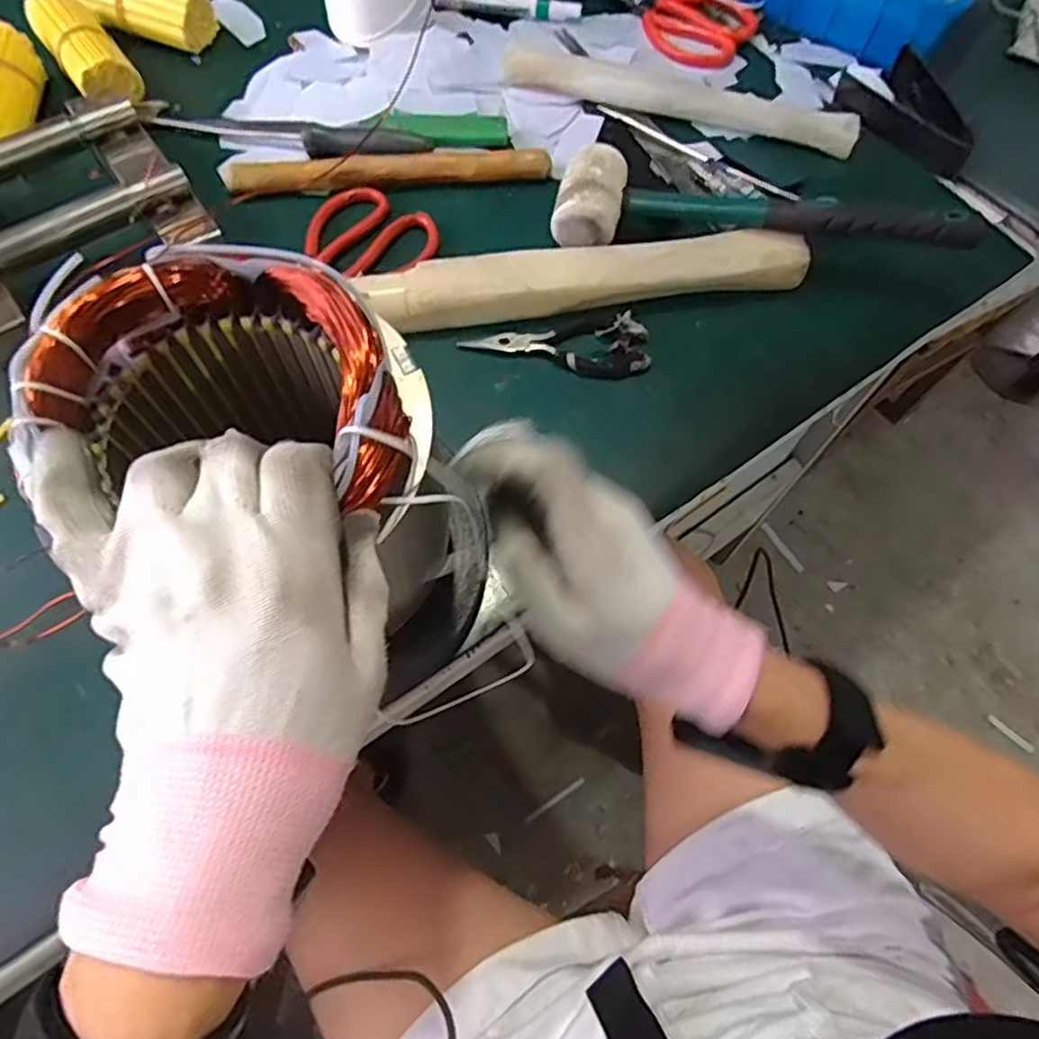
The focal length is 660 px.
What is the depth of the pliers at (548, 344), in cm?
45.3
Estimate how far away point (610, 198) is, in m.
0.447
